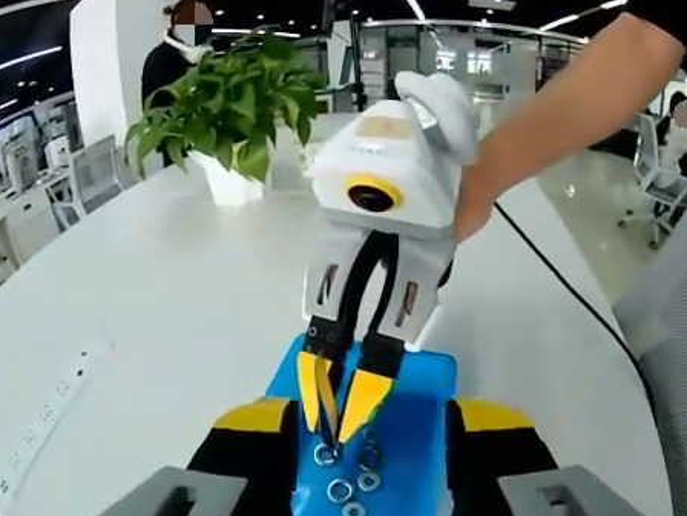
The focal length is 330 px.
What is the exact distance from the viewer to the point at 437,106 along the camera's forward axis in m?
0.13

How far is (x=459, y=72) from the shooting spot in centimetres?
493.2

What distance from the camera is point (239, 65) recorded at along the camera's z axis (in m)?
0.49

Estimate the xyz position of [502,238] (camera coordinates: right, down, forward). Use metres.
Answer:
(0.230, -0.028, 0.430)

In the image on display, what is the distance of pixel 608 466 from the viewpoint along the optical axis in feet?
0.47

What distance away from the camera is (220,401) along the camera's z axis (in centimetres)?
25.2

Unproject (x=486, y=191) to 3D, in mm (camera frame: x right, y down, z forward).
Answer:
(99, -47, 207)

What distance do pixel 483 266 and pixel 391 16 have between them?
623.6 cm

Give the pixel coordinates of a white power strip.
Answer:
(48, 416)

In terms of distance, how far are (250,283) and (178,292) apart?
0.347ft

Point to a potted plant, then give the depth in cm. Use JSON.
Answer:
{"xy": [233, 109], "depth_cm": 44.3}

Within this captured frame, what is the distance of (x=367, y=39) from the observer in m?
5.07

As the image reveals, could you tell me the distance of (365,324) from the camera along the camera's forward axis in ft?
1.05

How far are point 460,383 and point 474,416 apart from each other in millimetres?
178

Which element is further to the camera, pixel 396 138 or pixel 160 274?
pixel 160 274

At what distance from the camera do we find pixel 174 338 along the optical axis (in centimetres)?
32.0

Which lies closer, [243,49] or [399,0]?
[243,49]

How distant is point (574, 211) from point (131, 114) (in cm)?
395.1

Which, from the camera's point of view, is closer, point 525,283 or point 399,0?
point 525,283
